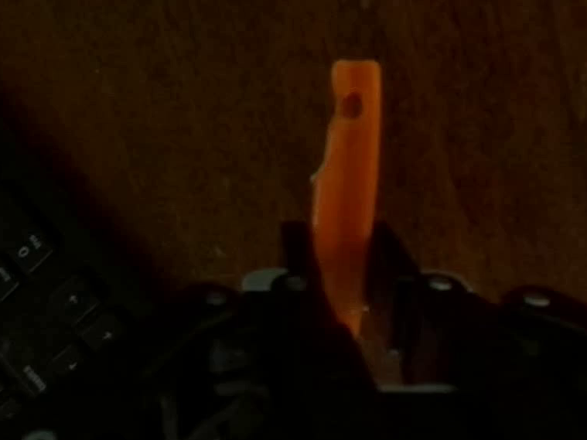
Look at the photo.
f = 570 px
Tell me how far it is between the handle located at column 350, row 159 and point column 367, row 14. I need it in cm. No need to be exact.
6 centimeters
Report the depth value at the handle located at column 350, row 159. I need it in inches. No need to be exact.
6 inches
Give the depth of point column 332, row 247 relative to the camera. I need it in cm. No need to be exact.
16 centimeters
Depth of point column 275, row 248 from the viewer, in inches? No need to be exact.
8 inches
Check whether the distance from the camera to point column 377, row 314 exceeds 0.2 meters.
no
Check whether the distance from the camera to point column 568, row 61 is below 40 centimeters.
yes
